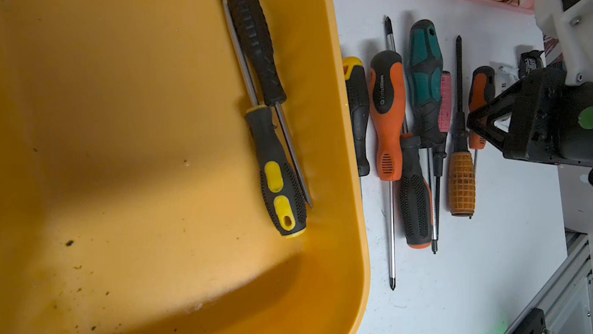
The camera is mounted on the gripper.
The 3D distance between the black handle at pixel x=255, y=38 and the black-and-yellow handle at pixel x=280, y=185 comes to 3 inches.
The range from the camera to the black-and-yellow handle at pixel x=280, y=185 is 7 inches.
Measured from the camera, the closer of the black handle at pixel x=255, y=38 and the storage box is the storage box.
